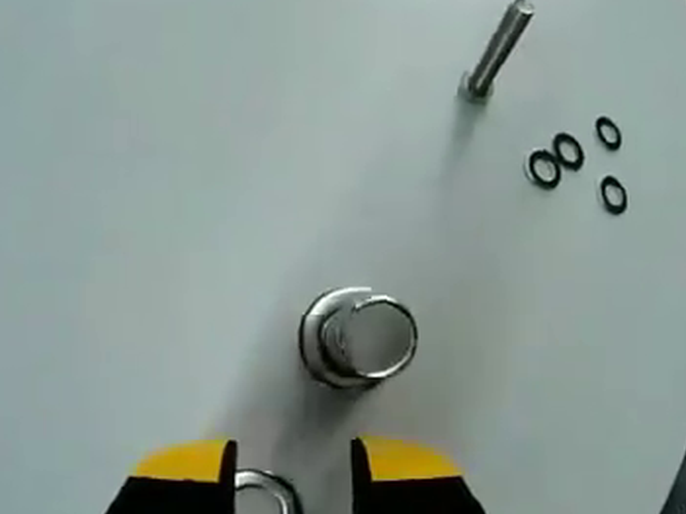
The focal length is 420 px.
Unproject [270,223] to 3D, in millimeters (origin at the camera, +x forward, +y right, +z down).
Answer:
(159, -28, -13)

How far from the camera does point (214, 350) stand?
0.486 feet

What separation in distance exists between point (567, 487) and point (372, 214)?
15.2cm

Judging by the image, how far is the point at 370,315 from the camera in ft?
0.29

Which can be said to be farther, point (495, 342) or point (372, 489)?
point (495, 342)

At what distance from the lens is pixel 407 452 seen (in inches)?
3.74

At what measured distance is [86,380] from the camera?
0.463 feet

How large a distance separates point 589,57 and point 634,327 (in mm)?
151

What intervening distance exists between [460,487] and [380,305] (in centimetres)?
4.5

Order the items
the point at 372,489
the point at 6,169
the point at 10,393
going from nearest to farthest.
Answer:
the point at 372,489 → the point at 10,393 → the point at 6,169

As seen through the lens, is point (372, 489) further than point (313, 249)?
No

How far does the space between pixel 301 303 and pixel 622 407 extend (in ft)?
0.52

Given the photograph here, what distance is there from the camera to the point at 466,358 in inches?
6.08

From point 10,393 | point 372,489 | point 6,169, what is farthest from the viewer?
point 6,169

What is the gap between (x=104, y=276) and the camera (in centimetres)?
15.0

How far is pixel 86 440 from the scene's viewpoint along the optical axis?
0.446ft

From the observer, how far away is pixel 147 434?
0.14 meters

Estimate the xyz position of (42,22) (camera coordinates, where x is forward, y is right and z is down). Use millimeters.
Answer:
(175, -180, -149)

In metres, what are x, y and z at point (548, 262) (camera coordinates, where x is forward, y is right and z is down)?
(0.165, 0.090, 0.002)

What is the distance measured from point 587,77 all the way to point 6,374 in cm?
33.4

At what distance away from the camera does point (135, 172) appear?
160mm

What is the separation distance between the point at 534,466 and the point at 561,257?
90mm
